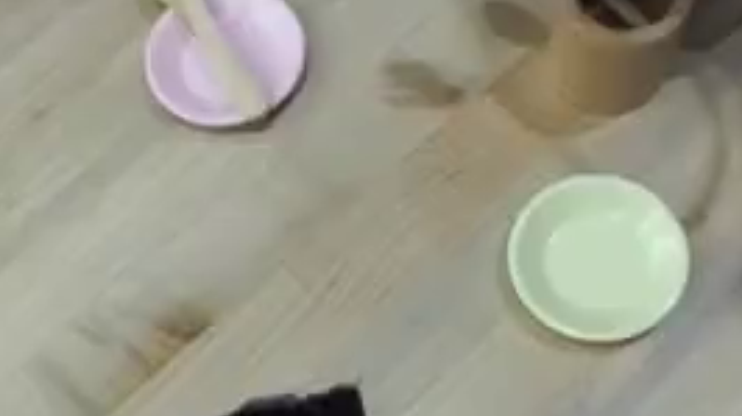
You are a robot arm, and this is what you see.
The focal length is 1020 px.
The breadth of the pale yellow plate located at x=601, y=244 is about 79 mm.
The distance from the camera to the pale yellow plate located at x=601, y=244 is 461 mm.
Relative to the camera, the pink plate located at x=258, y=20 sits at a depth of 504 mm.
